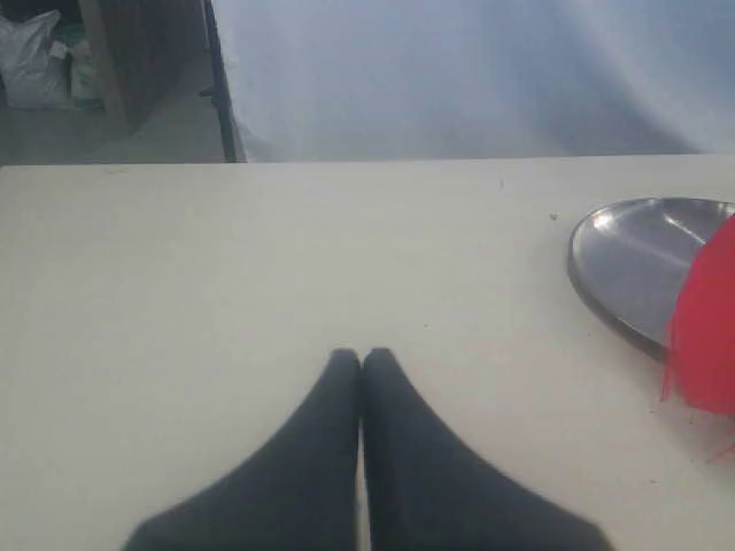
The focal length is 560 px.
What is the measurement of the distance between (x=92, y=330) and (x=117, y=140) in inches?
65.41

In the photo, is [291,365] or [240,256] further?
[240,256]

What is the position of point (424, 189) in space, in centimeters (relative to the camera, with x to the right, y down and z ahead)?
(6.6, -6.8, 63.8)

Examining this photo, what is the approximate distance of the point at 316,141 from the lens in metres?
0.960

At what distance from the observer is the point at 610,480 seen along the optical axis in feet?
1.038

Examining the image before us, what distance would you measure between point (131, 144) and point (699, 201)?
5.719 feet

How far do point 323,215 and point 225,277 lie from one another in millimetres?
139

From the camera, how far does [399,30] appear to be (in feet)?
2.965

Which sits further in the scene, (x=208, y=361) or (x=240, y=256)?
(x=240, y=256)

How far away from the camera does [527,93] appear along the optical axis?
1006 mm

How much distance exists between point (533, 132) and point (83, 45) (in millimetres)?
1632

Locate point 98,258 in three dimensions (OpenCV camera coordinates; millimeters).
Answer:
(-240, 7, 510)

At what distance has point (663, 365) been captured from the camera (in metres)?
0.395

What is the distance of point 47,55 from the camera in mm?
2120

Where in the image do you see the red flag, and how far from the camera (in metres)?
(703, 333), 0.311 metres

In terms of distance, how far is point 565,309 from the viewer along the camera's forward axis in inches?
17.70

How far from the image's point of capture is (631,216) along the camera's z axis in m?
0.556

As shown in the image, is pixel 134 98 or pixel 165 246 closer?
pixel 165 246
